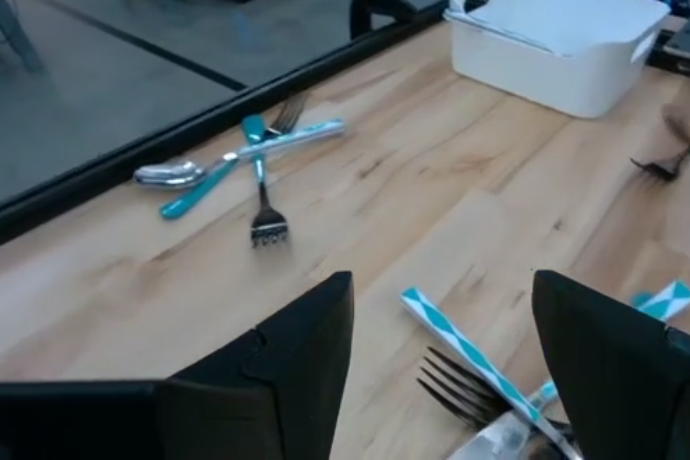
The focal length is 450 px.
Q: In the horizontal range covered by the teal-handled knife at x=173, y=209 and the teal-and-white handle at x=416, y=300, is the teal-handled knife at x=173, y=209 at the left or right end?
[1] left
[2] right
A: [1]
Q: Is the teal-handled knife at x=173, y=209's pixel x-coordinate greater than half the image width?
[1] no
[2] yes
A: [1]
